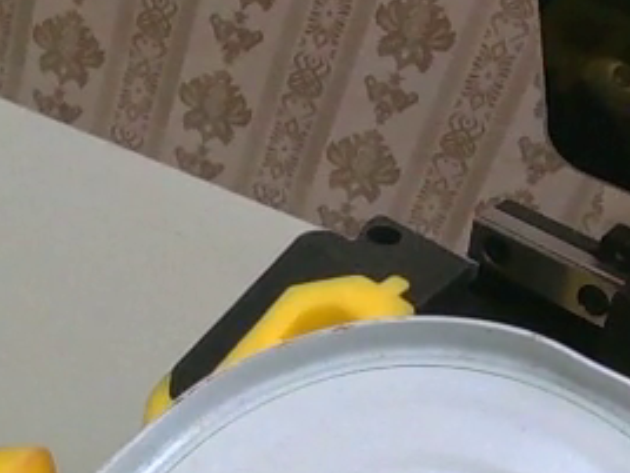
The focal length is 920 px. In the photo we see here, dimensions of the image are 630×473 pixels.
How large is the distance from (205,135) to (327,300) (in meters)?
0.697

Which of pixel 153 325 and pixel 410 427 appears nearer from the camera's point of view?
pixel 410 427

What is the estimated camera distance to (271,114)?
80.6 cm

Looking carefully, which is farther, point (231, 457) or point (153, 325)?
point (153, 325)

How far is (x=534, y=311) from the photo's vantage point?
16.6 centimetres

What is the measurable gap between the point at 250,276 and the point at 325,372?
22.2cm

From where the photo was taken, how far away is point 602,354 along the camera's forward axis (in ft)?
0.483

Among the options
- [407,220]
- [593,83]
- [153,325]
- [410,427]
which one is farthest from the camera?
[407,220]

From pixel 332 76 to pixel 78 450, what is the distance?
1.876ft

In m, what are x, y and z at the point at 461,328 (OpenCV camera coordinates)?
(0.015, 0.009, 0.096)

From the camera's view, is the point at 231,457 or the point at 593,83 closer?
the point at 231,457

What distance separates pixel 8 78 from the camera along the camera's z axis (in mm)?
855

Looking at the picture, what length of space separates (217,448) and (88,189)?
9.83 inches

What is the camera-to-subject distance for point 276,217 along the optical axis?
351 millimetres

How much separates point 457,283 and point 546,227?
2.1cm

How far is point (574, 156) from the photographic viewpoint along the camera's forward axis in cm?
13.0

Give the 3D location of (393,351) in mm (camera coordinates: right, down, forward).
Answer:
(8, 12, 96)

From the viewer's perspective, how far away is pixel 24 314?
0.896 feet

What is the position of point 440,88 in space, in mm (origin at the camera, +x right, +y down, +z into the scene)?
(106, -124, 755)

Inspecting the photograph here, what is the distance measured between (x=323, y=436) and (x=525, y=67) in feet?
2.225

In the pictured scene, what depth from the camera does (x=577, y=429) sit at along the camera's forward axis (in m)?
0.090

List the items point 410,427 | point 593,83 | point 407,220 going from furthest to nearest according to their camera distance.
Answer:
point 407,220 → point 593,83 → point 410,427

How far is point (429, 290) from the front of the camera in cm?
15.6
